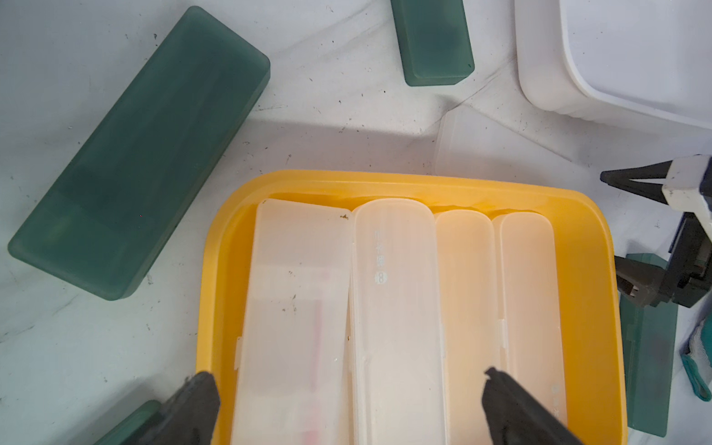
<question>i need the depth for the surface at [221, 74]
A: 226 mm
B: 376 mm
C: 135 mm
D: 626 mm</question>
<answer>A</answer>
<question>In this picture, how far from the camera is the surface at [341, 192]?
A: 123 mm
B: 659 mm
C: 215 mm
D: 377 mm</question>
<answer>C</answer>
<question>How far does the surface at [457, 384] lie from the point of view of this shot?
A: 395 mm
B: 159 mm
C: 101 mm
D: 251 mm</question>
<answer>D</answer>
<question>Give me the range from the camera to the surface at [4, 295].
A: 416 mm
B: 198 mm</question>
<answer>B</answer>
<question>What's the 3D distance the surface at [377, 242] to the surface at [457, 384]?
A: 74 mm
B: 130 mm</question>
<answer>B</answer>
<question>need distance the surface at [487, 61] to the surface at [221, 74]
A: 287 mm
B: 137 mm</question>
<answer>A</answer>
